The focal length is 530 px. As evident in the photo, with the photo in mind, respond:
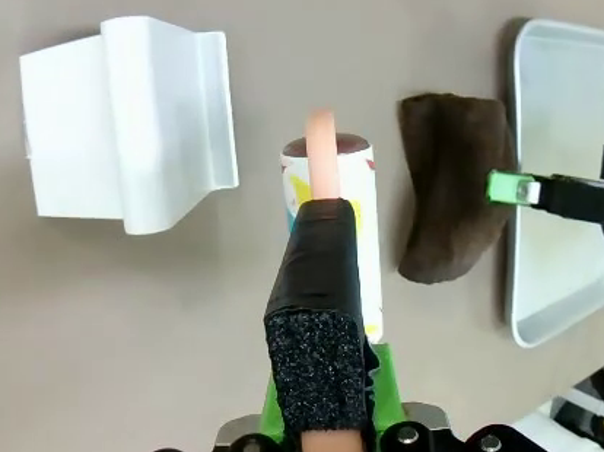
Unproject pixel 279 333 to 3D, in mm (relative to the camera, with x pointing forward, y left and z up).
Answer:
(107, 5, -22)

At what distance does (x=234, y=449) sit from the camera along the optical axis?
10.7 centimetres

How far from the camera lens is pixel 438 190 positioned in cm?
43.6

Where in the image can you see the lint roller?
[349, 184]

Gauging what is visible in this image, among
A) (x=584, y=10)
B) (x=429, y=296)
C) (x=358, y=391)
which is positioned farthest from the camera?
(x=584, y=10)

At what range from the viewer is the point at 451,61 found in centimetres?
46.2

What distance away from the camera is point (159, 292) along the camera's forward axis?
365mm

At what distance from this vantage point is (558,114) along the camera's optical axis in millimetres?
560

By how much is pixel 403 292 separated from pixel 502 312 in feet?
0.550

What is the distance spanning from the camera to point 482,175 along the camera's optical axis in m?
0.409

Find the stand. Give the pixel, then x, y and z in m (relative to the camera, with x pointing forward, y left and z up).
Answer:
(130, 121), at (0.245, 0.084, 0.051)

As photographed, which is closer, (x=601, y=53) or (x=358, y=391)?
(x=358, y=391)

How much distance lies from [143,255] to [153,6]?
171 millimetres

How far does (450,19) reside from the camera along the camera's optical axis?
453mm

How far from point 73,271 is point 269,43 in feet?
0.699

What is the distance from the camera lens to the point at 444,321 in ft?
1.711

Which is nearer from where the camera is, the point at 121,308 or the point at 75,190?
the point at 75,190

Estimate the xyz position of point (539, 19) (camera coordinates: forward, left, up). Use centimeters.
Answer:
(48.5, -24.6, 21.7)

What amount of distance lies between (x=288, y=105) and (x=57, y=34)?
17.4cm
